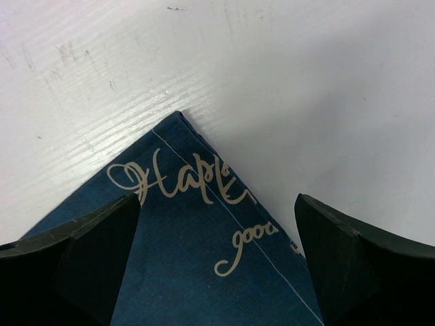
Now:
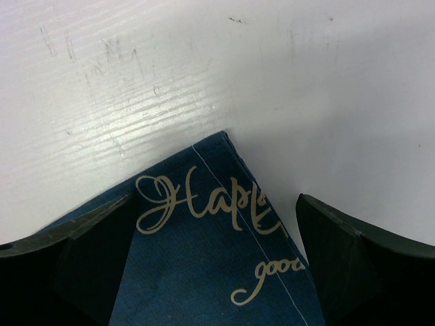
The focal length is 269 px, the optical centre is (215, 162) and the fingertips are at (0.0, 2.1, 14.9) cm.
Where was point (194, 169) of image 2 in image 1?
[159, 151]
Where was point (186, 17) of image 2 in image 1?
[128, 13]
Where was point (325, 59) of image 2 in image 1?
[262, 31]
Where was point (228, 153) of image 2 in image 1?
[184, 130]
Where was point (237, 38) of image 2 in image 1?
[177, 25]
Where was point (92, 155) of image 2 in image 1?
[65, 154]
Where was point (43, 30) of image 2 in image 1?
[1, 46]
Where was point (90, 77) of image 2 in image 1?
[51, 82]
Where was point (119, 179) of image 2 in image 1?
[92, 173]
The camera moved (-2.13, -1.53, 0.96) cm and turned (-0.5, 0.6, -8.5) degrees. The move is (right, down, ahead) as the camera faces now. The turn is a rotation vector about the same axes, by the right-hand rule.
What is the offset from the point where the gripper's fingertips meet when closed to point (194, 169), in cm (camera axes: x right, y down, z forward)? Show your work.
Match in image 1: (159, 151)
Lens distortion: small
Corrected for the turn = (159, 151) rotated by (0.5, -0.6, 8.5) degrees = (158, 140)
Disparity in x = 158 − 194 = -36 px
Pixels from centre = 158 − 215 = -57 px
Depth = (focal length × move right − pixels from centre × move ahead) / disparity = (269 × (-2.13) − (-57) × 0.96) / (-36) = (-572.97 − (-54.72)) / (-36) = -518.25 / (-36) = 14.4 cm
Right of the camera = (x − centre x) × depth / focal length = (194 − 215) × 14.4 / 269 = -1.1 cm
Down from the camera = (y − centre y) × depth / focal length = (169 − 162) × 14.4 / 269 = 0.4 cm
From the fingertips = (right, down, depth) − fingertips = (-1.1, 0.4, 14.4) − (0.0, 2.1, 14.9) = (-1.1, -1.7, -0.5) cm
Between the fingers? maybe
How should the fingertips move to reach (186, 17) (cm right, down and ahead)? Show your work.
Match in image 1: (128, 13)
Lens distortion: small
Corrected for the turn = (128, 13) rotated by (0.5, -0.6, 8.5) degrees = (148, -2)
Disparity in x = 148 − 186 = -38 px
Pixels from centre = 148 − 215 = -67 px
Depth = (focal length × move right − pixels from centre × move ahead) / disparity = (269 × (-2.13) − (-67) × 0.96) / (-38) = (-572.97 − (-64.32)) / (-38) = -508.65 / (-38) = 13.4 cm
Right of the camera = (x − centre x) × depth / focal length = (186 − 215) × 13.4 / 269 = -1.4 cm
Down from the camera = (y − centre y) × depth / focal length = (17 − 162) × 13.4 / 269 = -7.2 cm
From the fingertips = (right, down, depth) − fingertips = (-1.4, -7.2, 13.4) − (0.0, 2.1, 14.9) = (-1.4, -9.3, -1.5) cm
Between the fingers? no
